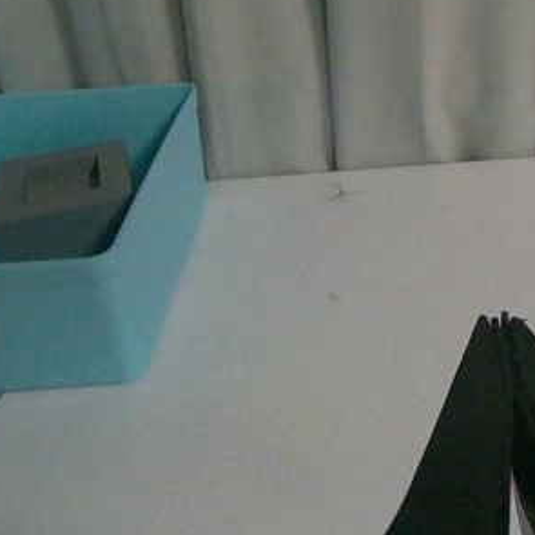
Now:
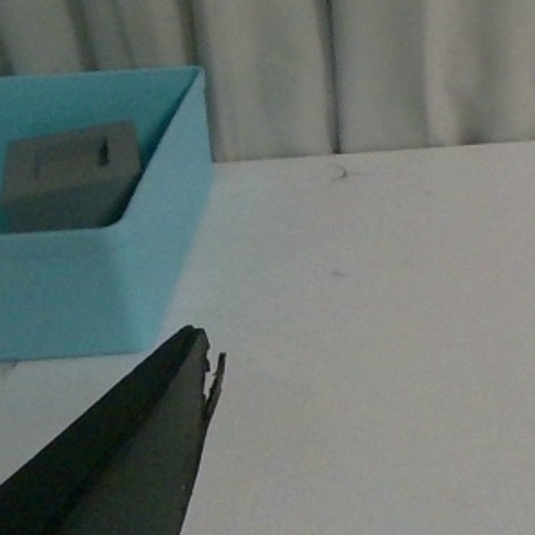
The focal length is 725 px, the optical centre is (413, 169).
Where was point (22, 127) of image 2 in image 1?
[10, 145]
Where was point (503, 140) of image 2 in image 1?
[503, 157]
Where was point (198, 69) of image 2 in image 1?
[190, 87]
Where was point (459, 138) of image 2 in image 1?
[458, 155]
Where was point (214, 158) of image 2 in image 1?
[208, 176]
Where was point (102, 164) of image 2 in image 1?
[93, 185]
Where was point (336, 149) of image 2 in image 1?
[332, 166]
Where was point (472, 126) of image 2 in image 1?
[470, 142]
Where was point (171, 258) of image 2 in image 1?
[163, 283]
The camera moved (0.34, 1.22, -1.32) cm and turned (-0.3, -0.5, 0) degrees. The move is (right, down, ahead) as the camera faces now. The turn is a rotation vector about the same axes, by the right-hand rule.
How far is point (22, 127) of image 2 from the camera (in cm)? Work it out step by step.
In image 1: (10, 145)
Lens distortion: small
Without the rotation = (10, 145) rotated by (0.3, 0.5, 0) degrees = (18, 141)
Parallax in y = 141 - 127 = 14 px
Pixels from centre = 141 - 169 = -28 px
Depth = (focal length * move down - pixels from centre * move ahead) / parallax = (725 * 1.22 - (-28) * (-1.32)) / 14 = (884.5 - 36.96) / 14 = 847.54 / 14 = 60.5 cm
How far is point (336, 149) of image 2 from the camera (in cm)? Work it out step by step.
In image 1: (332, 166)
Lens distortion: small
Without the rotation = (332, 166) rotated by (0.3, 0.5, 0) degrees = (338, 162)
Parallax in y = 162 - 149 = 13 px
Pixels from centre = 162 - 169 = -7 px
Depth = (focal length * move down - pixels from centre * move ahead) / parallax = (725 * 1.22 - (-7) * (-1.32)) / 13 = (884.5 - 9.24) / 13 = 875.26 / 13 = 67.3 cm
